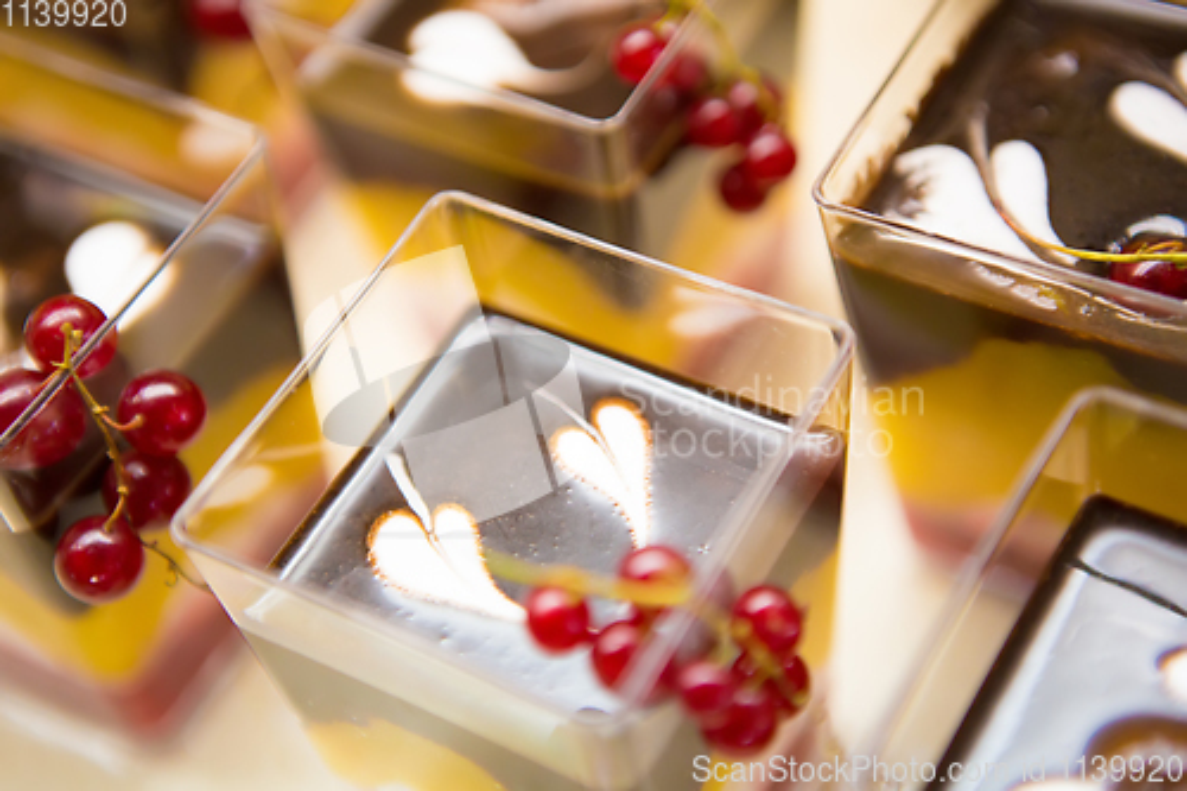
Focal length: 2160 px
Which is nearer to the camera, would you say: the red currant bunch at pixel [699, 668] or the red currant berry at pixel [55, 336]?
red currant bunch

What distance separates the glass rim at pixel [414, 637] from the camera? Measure in centimeters. Just the number.
22.4

Distance, the glass rim at pixel [414, 637] to the red currant bunch at pixel [699, 668]? Measure in centimeters. Just the number.
3.0

What's the distance to the layered dessert at pixel [542, 514] from the camera position? Measure in centimeters. Just the number.
26.0

Depth to the point at [1176, 46], please. Measure in centimeters. Just the number.
29.5

From the camera, how far is the point at [974, 219]? Measure in centimeters. Just the number.
27.2

What's the depth of the point at [938, 276] in this frame? Measure in centimeters. Just the number.
26.1

What's the distance from my viewpoint to the point at [153, 426]? Measure in centimeters. Just the number.
26.3

